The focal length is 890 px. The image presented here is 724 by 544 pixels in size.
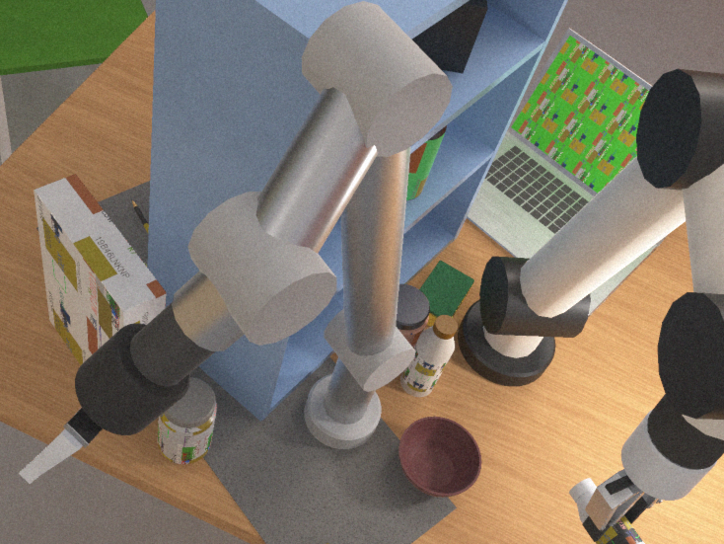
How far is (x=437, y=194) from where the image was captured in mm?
1204

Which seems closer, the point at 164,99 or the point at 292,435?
the point at 164,99

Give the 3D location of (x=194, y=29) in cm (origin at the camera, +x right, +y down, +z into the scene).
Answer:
(-15.1, -22.0, 80.7)

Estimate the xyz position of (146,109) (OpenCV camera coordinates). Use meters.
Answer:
(-0.359, -0.271, 1.481)

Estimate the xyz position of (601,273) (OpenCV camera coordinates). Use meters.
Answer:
(0.281, 0.002, 1.051)

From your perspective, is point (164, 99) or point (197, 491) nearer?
point (164, 99)

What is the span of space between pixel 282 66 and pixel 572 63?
2.932 feet

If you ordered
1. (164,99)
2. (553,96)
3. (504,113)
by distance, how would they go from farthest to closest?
(553,96), (504,113), (164,99)

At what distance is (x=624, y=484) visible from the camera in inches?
35.37

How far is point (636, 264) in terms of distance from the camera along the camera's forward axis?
4.879 feet

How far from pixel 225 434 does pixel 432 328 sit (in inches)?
11.97

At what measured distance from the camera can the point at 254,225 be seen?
626 millimetres

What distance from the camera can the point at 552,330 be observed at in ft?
3.981

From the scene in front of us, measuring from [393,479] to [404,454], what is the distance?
0.036 metres

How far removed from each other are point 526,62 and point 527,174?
42.1 cm

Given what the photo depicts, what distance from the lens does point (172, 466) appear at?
1124 mm

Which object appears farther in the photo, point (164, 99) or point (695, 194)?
point (164, 99)

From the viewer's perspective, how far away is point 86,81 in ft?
4.890

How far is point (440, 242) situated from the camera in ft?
4.662

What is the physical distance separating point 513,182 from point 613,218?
0.591 meters

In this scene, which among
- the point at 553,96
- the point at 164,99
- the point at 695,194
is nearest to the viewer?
the point at 695,194

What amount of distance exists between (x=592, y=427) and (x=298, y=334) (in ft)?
1.458

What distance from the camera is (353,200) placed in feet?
2.464
